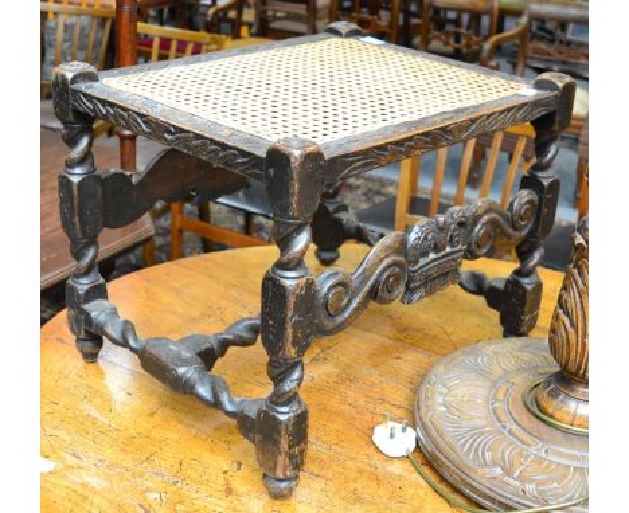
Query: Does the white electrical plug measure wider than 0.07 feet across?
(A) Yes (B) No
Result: A
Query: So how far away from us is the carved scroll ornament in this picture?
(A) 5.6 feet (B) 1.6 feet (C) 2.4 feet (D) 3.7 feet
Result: A
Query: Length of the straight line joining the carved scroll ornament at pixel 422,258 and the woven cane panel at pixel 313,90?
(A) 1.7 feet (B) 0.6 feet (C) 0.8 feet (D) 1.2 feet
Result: C
